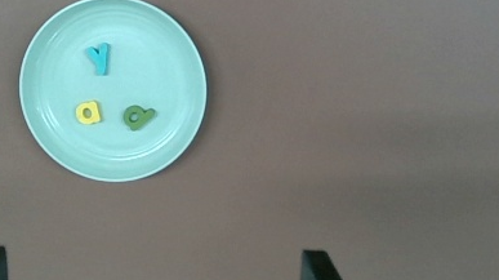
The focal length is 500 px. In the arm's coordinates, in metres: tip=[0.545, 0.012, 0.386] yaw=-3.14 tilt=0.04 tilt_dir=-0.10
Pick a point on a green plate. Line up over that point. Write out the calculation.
Green plate: pixel (164, 44)
Spot straight below the gripper: (193, 96)
Offset right in the image ≈ -0.030 m
Offset up in the image ≈ 0.055 m
Image right, in the arm's axes = (cos(yaw), sin(yaw)) = (cos(-3.14), sin(-3.14)) = (-1.000, -0.002)
Image up, in the arm's axes = (-sin(yaw), cos(yaw)) = (0.002, -1.000)
Move = offset right * image right + offset up * image up = -0.030 * (-1.000, -0.002) + 0.055 * (0.002, -1.000) = (0.030, -0.055) m
New position = tip + move = (0.545, 0.012) + (0.030, -0.055) = (0.575, -0.043) m
Length of the move = sqrt(0.030^2 + (-0.055)^2) = 0.063 m
Already lined up (within 0.02 m)? 0.063 >= 0.02, so no
